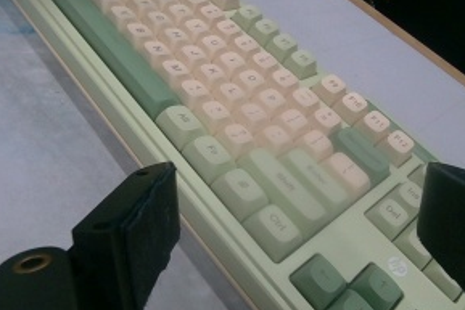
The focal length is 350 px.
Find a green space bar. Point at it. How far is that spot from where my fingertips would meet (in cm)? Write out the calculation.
Where the fingertips would meet: pixel (298, 193), depth: about 11.2 cm
Green space bar: pixel (127, 65), depth: about 18.6 cm
Forward = object depth - fingertip depth = 18.6 - 11.2 = 7.4 cm
Right of the fingertips: about -8.5 cm
Down from the fingertips: about -6.4 cm
Distance = sqrt(forward^2 + right^2 + down^2) = sqrt(7.4^2 + (-8.5)^2 + (-6.4)^2) = 13.0 cm
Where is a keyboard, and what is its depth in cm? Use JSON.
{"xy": [218, 98], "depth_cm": 19.6}
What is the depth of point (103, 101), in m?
0.18
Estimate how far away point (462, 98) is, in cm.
37.6
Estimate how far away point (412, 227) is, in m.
0.18
